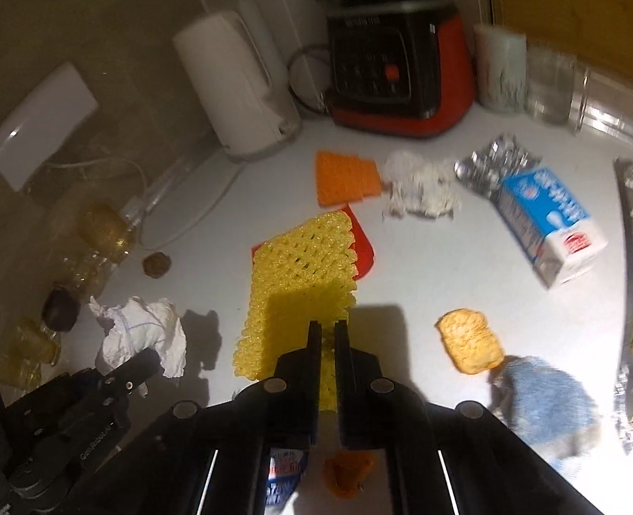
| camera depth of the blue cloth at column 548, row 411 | 10.4cm. |
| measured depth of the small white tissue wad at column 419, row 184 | 27.2cm. |
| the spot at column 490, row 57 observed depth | 28.4cm. |
